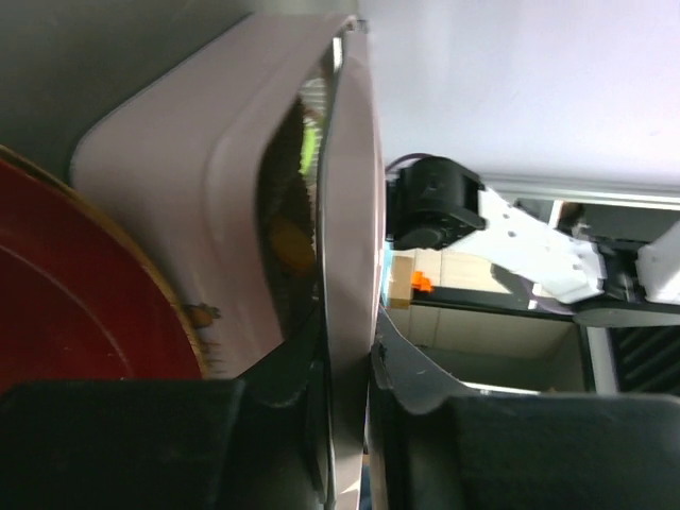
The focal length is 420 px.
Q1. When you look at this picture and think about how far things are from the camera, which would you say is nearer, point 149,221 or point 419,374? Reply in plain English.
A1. Point 149,221 and point 419,374 differ in depth, and the closer of them is point 419,374.

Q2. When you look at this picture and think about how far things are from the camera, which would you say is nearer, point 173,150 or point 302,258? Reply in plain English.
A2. Point 173,150 and point 302,258 differ in depth, and the closer of them is point 173,150.

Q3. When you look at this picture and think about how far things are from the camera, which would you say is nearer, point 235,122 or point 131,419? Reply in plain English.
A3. Point 235,122 and point 131,419 differ in depth, and the closer of them is point 131,419.

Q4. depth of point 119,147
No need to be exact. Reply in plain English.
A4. The range from the camera to point 119,147 is 12 cm.

